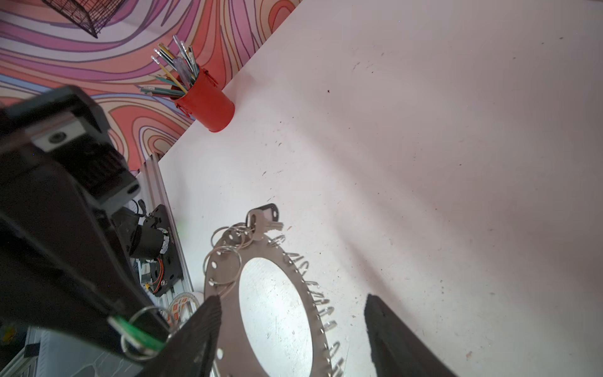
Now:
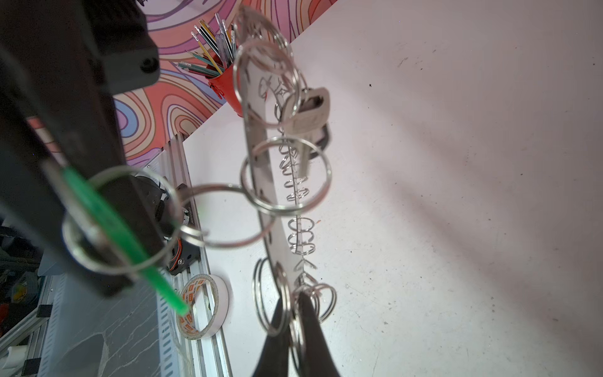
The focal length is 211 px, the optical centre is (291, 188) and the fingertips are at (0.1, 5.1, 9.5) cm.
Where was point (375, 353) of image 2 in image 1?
[346, 346]
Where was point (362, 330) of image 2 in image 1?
[334, 326]
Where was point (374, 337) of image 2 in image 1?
[344, 331]
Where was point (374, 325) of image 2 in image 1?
[344, 319]
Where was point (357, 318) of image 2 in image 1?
[329, 315]
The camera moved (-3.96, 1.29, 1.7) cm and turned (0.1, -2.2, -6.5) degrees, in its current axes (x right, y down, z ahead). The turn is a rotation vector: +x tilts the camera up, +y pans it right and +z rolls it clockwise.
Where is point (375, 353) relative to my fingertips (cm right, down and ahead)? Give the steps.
Match in image 1: (346, 346)
Lens distortion: small
Without the rotation = (346, 346) rotated by (-0.1, 2.2, 6.5) degrees = (336, 354)
Parallax in x = 336 − 375 = -39 px
Pixels from centre = 336 − 291 = 45 px
Depth = (focal length × move right − pixels from centre × move ahead) / parallax = (211 × (-3.96) − 45 × 1.7) / (-39) = (-835.56 − 76.5) / (-39) = -912.06 / (-39) = 23.4 cm
Right of the camera ≈ 9.3 cm
Down from the camera ≈ 17.1 cm
From the fingertips = (right, down, depth) − fingertips = (9.3, 17.1, 23.4) − (0.1, 5.1, 9.5) = (9.2, 12.0, 13.9) cm
Between the fingers? no
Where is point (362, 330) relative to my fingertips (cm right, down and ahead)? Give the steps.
Match in image 1: (334, 326)
Lens distortion: small
Without the rotation = (334, 326) rotated by (-0.1, 2.2, 6.5) degrees = (326, 332)
Parallax in x = 326 − 362 = -36 px
Pixels from centre = 326 − 291 = 35 px
Depth = (focal length × move right − pixels from centre × move ahead) / parallax = (211 × (-3.96) − 35 × 1.7) / (-36) = (-835.56 − 59.5) / (-36) = -895.06 / (-36) = 24.9 cm
Right of the camera ≈ 8.5 cm
Down from the camera ≈ 15.7 cm
From the fingertips = (right, down, depth) − fingertips = (8.5, 15.7, 24.9) − (0.1, 5.1, 9.5) = (8.4, 10.6, 15.4) cm
Between the fingers? no
